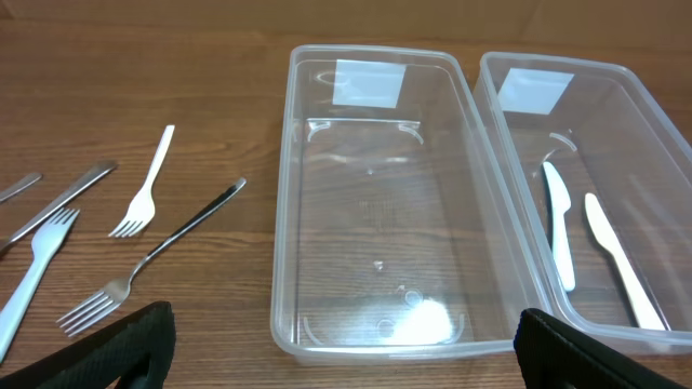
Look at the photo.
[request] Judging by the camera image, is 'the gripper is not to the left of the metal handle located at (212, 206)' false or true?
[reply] true
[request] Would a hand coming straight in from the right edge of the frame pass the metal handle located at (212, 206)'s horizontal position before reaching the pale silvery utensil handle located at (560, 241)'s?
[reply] no
